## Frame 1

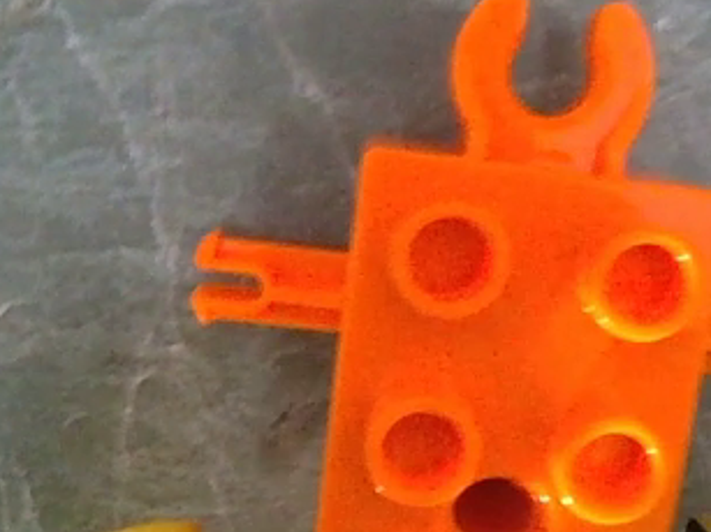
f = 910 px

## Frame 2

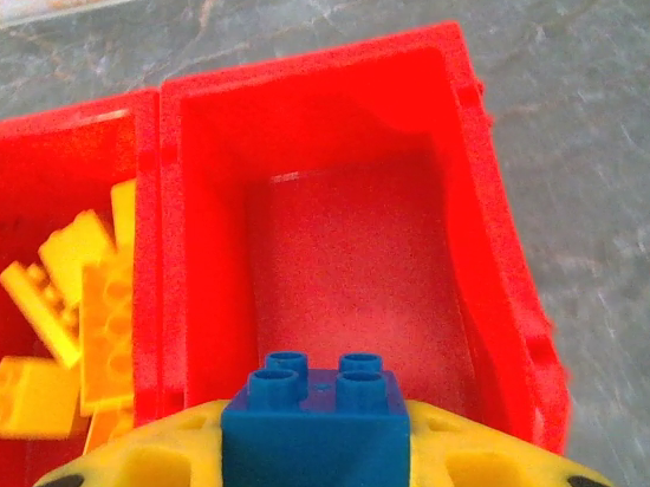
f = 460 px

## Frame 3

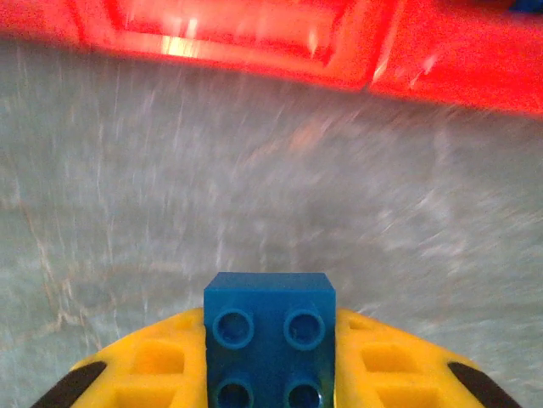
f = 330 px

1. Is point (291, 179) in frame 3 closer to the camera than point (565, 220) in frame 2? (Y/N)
Y
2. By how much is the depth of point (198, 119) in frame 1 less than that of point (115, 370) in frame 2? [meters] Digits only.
0.089
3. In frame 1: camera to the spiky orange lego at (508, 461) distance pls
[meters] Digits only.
0.076
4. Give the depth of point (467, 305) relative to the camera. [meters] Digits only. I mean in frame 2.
0.197
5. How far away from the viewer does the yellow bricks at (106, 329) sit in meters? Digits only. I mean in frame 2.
0.189
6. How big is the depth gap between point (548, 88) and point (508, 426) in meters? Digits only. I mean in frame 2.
0.086
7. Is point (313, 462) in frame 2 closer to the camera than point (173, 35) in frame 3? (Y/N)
Y
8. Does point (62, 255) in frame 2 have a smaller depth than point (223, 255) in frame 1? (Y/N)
N
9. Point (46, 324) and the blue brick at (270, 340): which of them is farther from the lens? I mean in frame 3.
point (46, 324)
